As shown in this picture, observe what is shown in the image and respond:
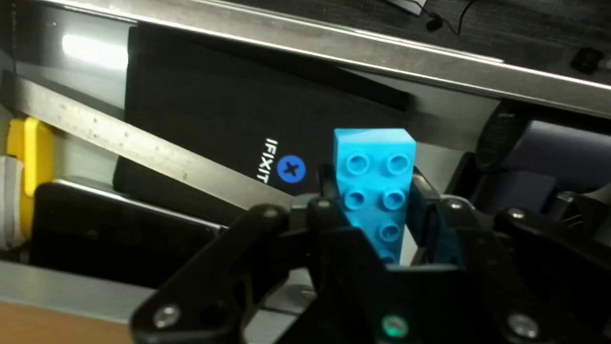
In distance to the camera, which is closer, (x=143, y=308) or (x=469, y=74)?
(x=143, y=308)

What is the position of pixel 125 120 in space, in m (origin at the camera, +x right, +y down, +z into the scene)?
(-0.144, -0.042, 0.279)

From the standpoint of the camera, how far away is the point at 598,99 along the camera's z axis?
0.229m

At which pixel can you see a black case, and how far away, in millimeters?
(205, 109), 275 millimeters

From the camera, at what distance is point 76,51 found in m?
0.279

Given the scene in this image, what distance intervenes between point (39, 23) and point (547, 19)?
50.17 inches

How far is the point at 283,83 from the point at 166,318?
0.216 m

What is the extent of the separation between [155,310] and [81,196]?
0.882ft

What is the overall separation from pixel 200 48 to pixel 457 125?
8.35 inches

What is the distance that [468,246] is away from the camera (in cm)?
9.5

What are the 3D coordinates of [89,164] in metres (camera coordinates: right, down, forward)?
(-0.188, -0.008, 0.305)

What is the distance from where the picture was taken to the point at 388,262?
157 millimetres

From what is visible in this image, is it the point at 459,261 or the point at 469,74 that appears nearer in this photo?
the point at 459,261

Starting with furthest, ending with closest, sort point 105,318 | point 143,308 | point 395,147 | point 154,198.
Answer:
point 154,198
point 105,318
point 395,147
point 143,308

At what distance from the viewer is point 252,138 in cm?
27.8

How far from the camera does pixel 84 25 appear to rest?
273mm

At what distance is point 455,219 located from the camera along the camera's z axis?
11.7 cm

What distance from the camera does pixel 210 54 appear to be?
0.265 meters

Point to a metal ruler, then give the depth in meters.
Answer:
[143,147], 0.280 meters
